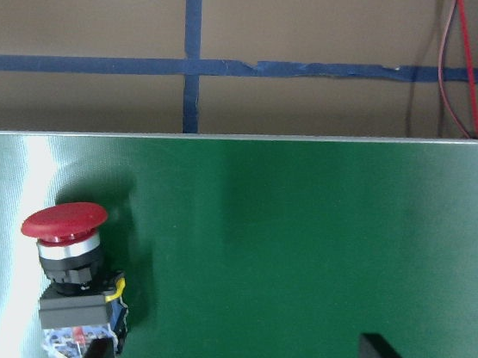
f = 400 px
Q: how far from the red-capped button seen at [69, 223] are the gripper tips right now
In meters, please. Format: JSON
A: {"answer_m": 0.089}
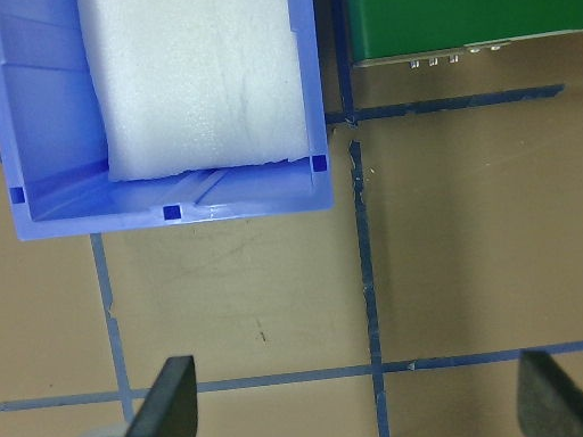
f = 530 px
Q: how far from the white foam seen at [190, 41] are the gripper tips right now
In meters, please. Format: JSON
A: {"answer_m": 0.305}
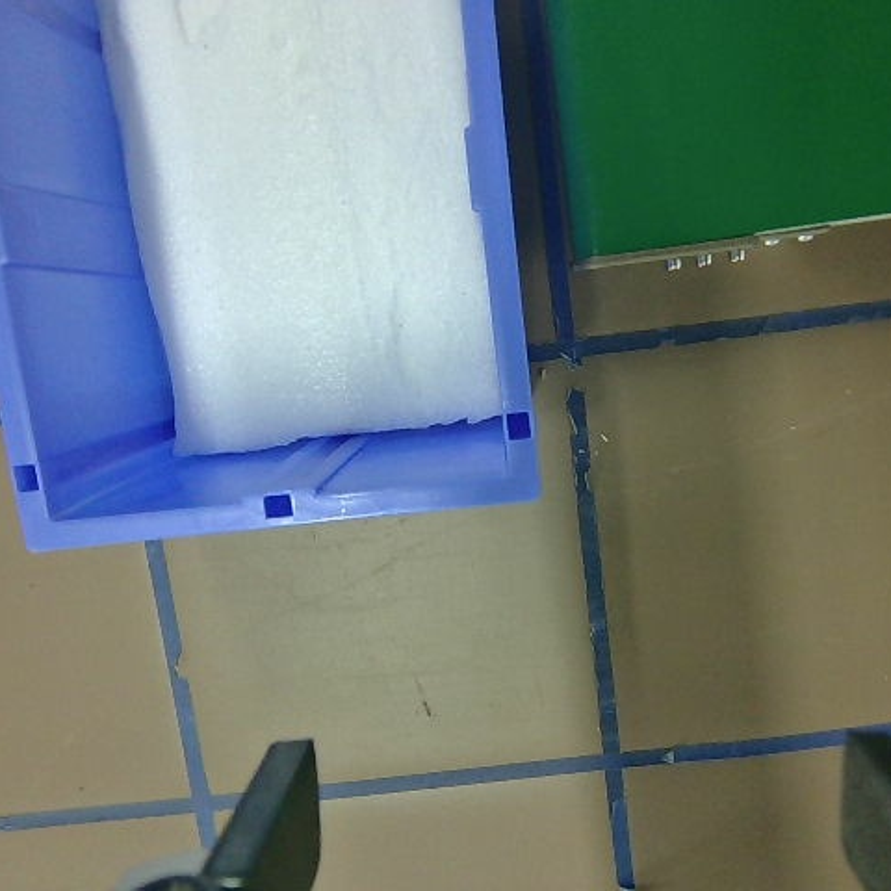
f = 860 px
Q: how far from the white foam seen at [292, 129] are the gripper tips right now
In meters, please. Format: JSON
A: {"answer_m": 0.327}
